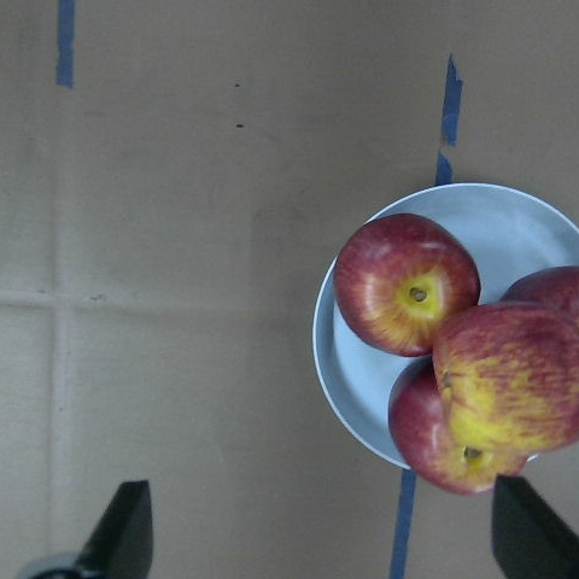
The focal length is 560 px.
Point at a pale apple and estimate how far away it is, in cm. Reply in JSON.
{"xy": [512, 361], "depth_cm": 24.2}
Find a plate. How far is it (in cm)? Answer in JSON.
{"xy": [514, 235], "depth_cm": 34.7}
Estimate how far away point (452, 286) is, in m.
0.28
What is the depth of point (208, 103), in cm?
34.0
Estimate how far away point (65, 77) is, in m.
0.34
